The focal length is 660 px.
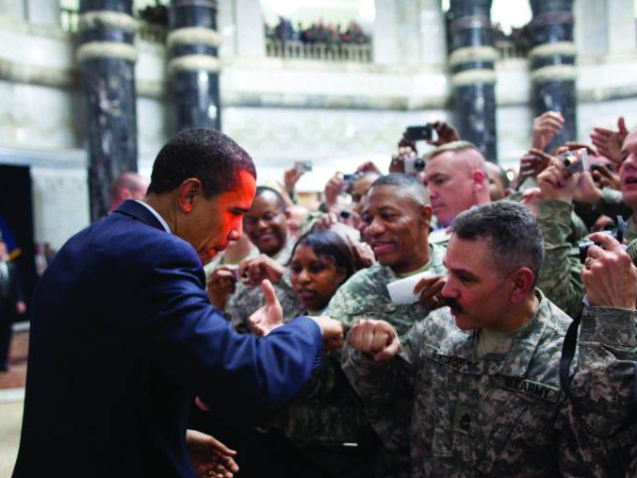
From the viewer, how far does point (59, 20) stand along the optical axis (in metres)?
11.3

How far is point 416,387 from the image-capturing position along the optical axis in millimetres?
2079

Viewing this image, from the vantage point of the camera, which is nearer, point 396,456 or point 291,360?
point 291,360

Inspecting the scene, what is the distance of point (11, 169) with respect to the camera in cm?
1081

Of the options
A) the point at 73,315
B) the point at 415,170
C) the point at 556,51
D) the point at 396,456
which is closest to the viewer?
the point at 73,315

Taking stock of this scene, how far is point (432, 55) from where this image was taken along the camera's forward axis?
13991 millimetres

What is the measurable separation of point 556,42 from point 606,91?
1559 mm

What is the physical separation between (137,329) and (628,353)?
1.14 metres

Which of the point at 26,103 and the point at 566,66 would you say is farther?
the point at 566,66

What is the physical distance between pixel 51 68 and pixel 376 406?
10.5 m

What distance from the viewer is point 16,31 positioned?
10.6 m

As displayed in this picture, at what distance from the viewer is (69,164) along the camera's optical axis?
1117 centimetres

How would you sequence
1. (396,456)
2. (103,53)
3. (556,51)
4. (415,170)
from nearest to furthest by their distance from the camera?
(396,456)
(415,170)
(103,53)
(556,51)

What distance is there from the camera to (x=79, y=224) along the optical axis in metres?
11.4

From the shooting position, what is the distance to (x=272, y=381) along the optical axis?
1.51 meters

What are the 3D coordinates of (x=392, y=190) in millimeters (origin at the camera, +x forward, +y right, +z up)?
(2659, 298, 193)

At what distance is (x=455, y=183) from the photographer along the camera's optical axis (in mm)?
3348

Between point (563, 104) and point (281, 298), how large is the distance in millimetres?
11755

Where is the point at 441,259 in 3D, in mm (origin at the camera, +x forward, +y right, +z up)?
(2761, 516, -88)

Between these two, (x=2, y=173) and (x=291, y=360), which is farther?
(x=2, y=173)

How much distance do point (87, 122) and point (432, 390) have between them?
32.8 feet

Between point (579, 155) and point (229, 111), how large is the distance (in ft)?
34.1

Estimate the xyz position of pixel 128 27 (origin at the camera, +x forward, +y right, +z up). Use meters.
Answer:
(10.90, -3.12, 3.47)
